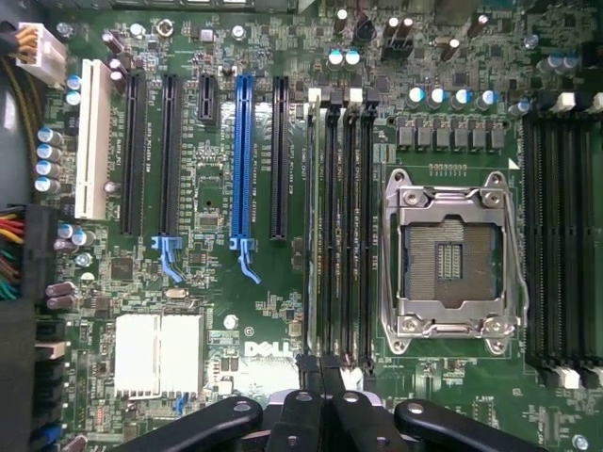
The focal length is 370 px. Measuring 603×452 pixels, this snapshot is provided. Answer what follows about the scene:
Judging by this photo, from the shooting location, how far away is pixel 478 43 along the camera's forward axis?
215 mm

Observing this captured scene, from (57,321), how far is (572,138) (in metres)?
0.305

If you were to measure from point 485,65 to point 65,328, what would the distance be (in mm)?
281

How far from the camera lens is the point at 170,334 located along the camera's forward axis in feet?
0.640

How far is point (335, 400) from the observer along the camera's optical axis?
0.331 ft

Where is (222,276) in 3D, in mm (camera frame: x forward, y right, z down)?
(205, -43, 25)

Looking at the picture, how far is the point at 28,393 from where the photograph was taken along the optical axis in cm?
17.5

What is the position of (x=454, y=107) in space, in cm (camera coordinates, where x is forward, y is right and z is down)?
(21.2, 8.8, -7.0)

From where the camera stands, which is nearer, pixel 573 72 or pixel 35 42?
pixel 35 42

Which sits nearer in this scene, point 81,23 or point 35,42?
point 35,42

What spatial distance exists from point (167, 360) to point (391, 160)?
0.536 feet

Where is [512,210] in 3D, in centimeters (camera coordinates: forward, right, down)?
(20.9, 12.0, -1.1)

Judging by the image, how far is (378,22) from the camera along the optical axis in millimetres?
214

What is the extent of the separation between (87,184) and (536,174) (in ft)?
0.809

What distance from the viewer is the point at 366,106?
199mm

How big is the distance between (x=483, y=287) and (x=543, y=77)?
128 mm

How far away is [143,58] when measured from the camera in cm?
21.1

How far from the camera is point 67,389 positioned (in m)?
0.201

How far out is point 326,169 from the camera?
20.8cm

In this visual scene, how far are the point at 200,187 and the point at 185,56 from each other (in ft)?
0.252
